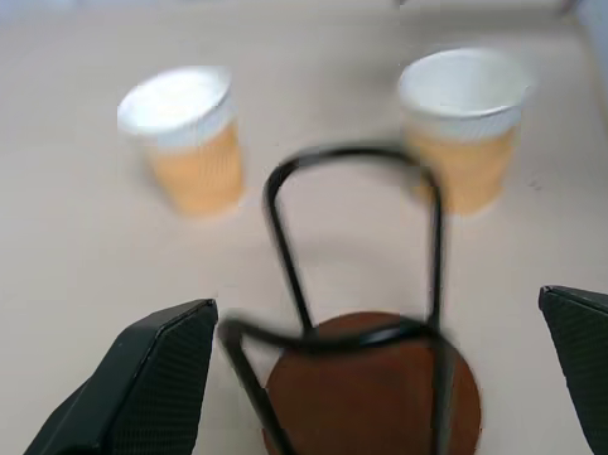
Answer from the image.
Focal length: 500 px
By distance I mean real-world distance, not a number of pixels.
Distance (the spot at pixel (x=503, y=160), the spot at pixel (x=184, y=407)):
26.6 cm
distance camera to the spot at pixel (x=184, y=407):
8.2 cm
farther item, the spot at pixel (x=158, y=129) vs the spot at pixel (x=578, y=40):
the spot at pixel (x=578, y=40)
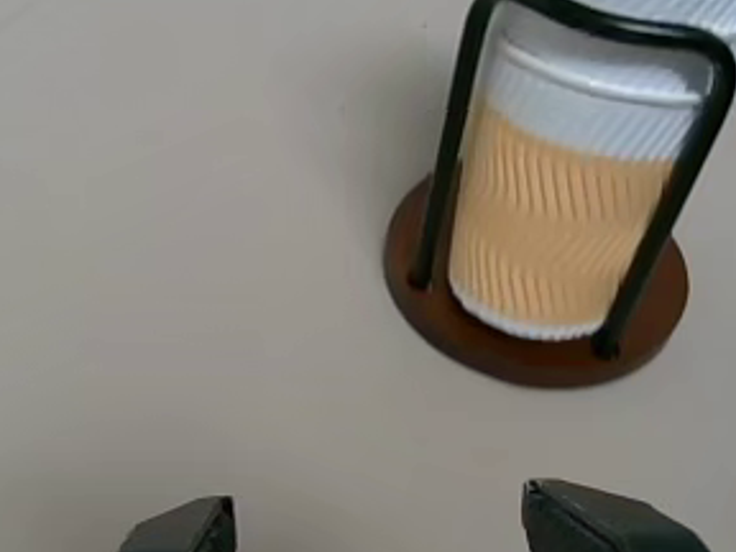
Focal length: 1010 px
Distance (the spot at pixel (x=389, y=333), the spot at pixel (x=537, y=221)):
6.2 cm
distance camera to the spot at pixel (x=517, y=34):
25.4 cm
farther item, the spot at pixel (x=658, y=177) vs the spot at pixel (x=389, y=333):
the spot at pixel (x=389, y=333)
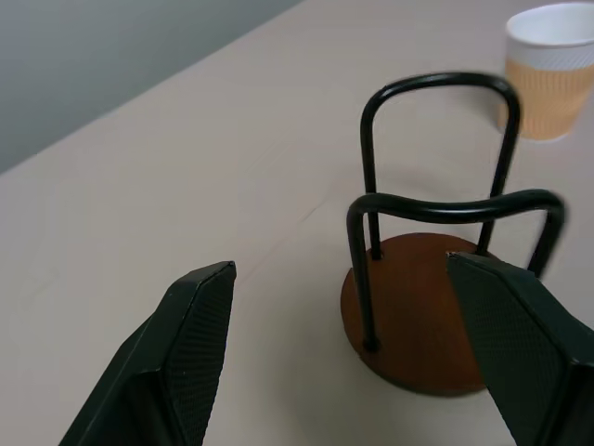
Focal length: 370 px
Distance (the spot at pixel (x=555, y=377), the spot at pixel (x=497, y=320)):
1.7 cm
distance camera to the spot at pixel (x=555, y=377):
6.1 cm
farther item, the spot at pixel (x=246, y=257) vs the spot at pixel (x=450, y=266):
the spot at pixel (x=246, y=257)
